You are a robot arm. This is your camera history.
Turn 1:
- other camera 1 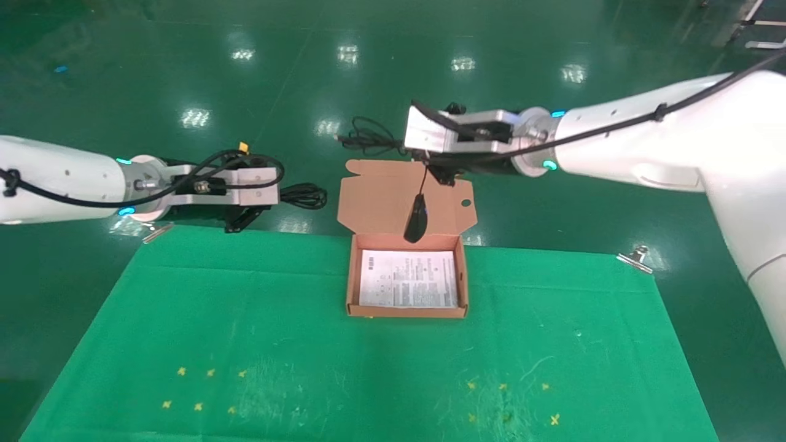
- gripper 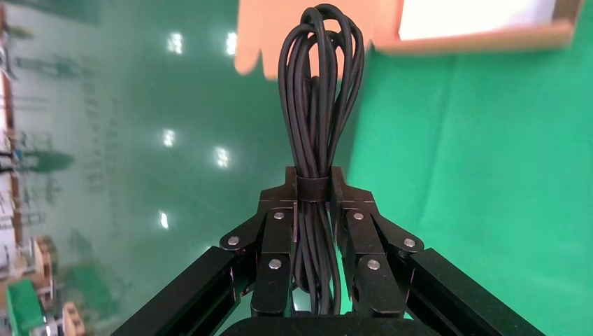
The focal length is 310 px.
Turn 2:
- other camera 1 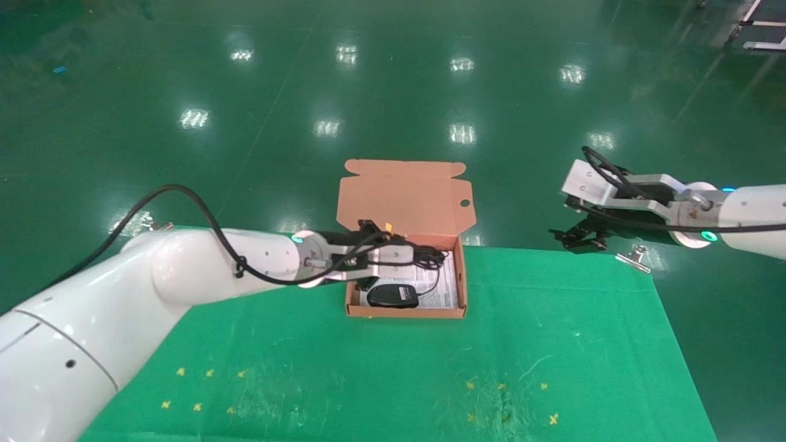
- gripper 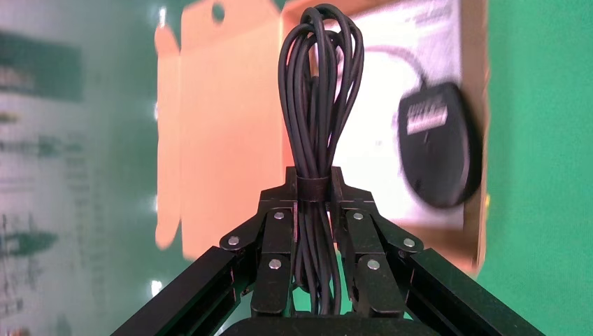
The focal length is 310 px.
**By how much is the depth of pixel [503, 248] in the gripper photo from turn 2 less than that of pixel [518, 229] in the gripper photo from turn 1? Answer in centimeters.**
9.3 cm

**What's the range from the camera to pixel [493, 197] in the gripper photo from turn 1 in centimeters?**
Roughly 32.8 cm

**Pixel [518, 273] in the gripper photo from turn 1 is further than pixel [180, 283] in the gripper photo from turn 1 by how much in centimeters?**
Roughly 23.3 cm

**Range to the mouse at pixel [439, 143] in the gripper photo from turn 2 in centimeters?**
Roughly 24.2 cm

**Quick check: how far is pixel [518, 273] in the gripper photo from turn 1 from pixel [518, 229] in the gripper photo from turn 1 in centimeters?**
Roughly 4.8 cm

